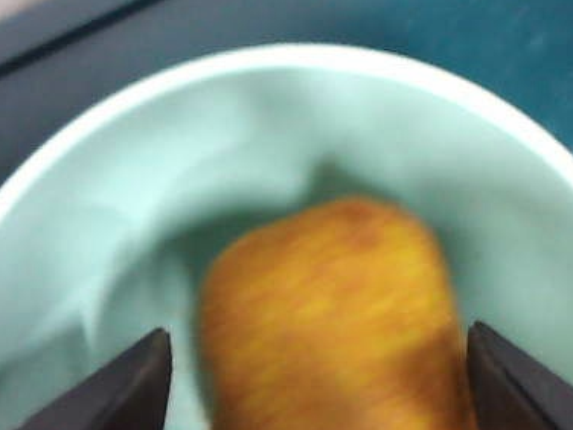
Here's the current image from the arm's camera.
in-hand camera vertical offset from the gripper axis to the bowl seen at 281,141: Up: 2.7 centimetres.
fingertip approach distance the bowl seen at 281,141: 3.5 centimetres.
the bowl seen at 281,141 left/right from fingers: Left: 1.0 centimetres.
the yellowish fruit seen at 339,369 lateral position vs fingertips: Right: 0.2 centimetres.
